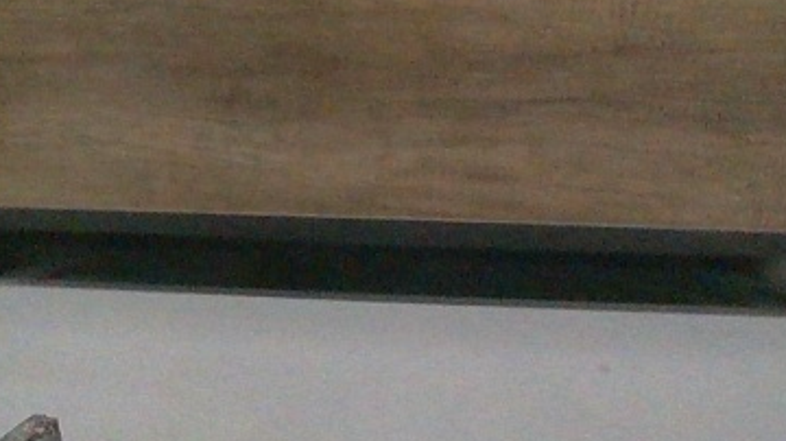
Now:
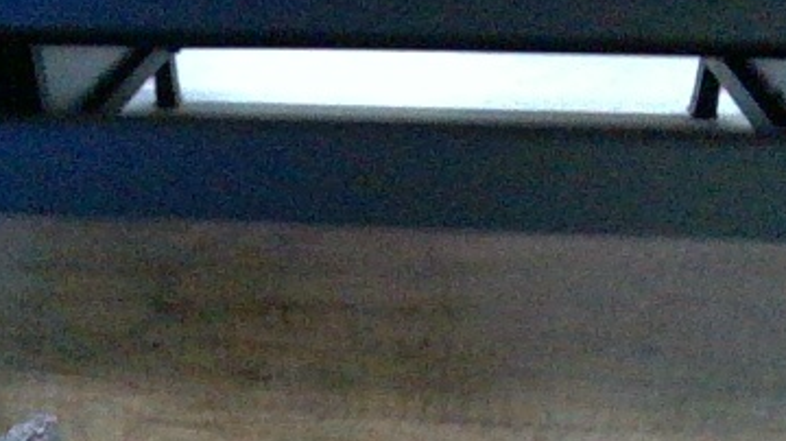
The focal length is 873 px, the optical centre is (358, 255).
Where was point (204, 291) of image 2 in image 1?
moved
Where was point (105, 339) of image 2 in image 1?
moved
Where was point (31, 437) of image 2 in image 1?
on the gripper
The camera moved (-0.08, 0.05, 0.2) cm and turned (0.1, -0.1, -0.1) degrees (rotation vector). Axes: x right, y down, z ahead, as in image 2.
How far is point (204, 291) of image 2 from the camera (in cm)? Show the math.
Match in image 1: it moved, so can't triangulate
Depth by eye ≈ 23.8 cm
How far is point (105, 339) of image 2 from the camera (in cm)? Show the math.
Match in image 1: it moved, so can't triangulate
Depth by eye ≈ 24.6 cm
